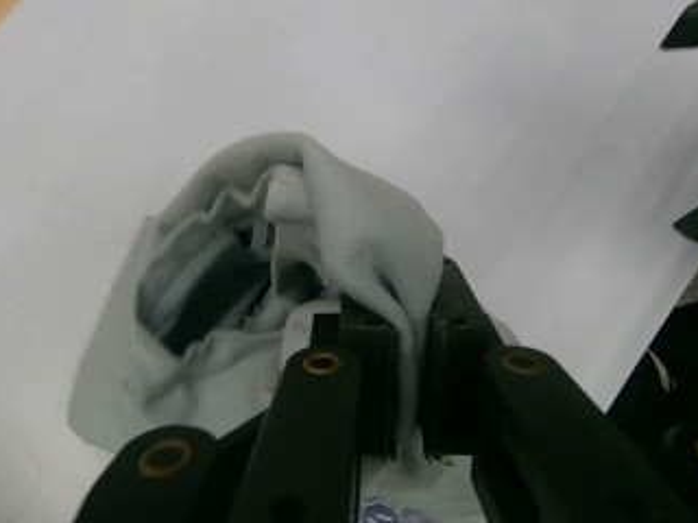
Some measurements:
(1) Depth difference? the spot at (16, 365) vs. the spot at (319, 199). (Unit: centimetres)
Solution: 21.0 cm
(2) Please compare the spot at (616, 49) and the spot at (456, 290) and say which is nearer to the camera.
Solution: The spot at (456, 290)
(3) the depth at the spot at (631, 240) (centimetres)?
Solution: 33.2 cm
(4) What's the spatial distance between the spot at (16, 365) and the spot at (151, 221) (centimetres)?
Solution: 12.6 cm
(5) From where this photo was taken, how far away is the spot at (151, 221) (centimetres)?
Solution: 31.5 cm
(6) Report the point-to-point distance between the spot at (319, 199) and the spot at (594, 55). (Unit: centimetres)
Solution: 34.6 cm
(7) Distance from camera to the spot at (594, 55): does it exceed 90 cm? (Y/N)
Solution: N
